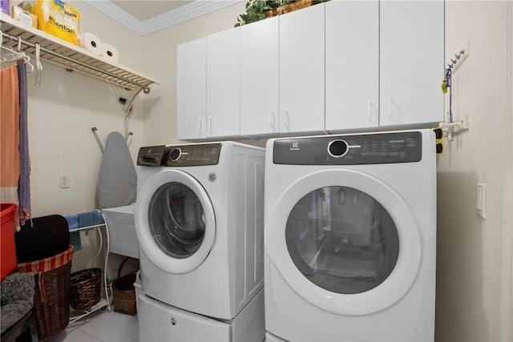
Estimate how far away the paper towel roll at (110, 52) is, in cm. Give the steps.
Opposite edges: (103, 43), (117, 62)
Actual span ~ 20.1 cm
Span in pixels = sqrt((117 - 103)**2 + (62 - 43)**2) = 24 px
Focal length ~ 240 px
Distance = focal length * actual span / span in pixels = 240 * 20.1 / 24 = 201.0 cm
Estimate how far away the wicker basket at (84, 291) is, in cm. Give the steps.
Opposite edges: (86, 269), (85, 309)
Actual span ~ 31.2 cm
Span in pixels = sqrt((86 - 85)**2 + (309 - 269)**2) = 40 px
Distance = focal length * actual span / span in pixels = 240 * 31.2 / 40 = 187.2 cm
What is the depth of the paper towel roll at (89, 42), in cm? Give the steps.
Opposite edges: (79, 36), (102, 49)
Actual span ~ 20.9 cm
Span in pixels = sqrt((102 - 79)**2 + (49 - 36)**2) = 26 px
Distance = focal length * actual span / span in pixels = 240 * 20.9 / 26 = 192.9 cm
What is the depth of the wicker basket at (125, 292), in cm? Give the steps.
Opposite edges: (127, 274), (128, 315)
Actual span ~ 33.0 cm
Span in pixels = sqrt((128 - 127)**2 + (315 - 274)**2) = 41 px
Distance = focal length * actual span / span in pixels = 240 * 33.0 / 41 = 193.2 cm
